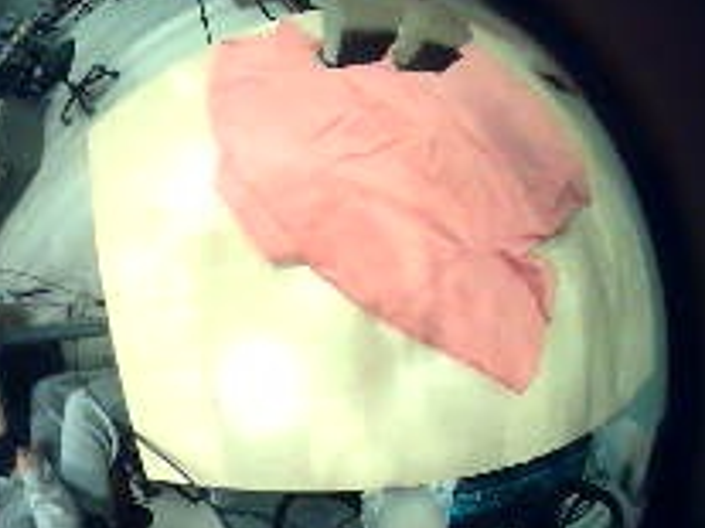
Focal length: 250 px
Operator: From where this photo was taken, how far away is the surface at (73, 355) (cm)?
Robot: Approximately 92.6 cm
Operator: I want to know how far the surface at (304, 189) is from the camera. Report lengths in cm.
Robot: Approximately 30.4 cm
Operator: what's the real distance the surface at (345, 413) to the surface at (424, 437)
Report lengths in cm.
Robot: Approximately 10.0 cm
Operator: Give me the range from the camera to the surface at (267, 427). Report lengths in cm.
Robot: Approximately 26.5 cm
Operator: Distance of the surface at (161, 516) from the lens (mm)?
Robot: Approximately 711 mm
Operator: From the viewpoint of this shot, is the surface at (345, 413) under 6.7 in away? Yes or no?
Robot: No
